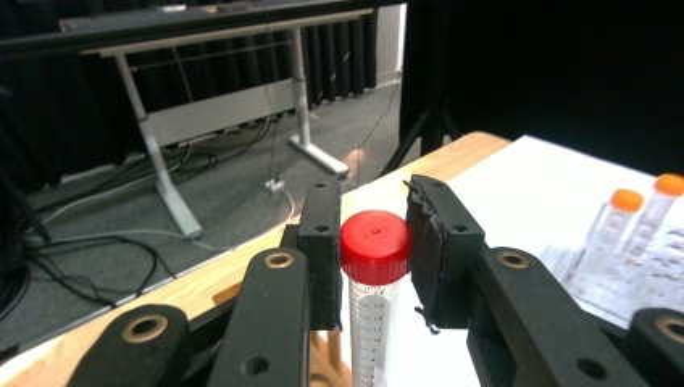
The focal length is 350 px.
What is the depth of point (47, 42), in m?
0.743
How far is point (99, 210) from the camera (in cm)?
156.1
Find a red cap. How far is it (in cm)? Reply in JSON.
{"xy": [375, 245], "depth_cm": 9.3}
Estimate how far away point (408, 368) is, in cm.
29.6
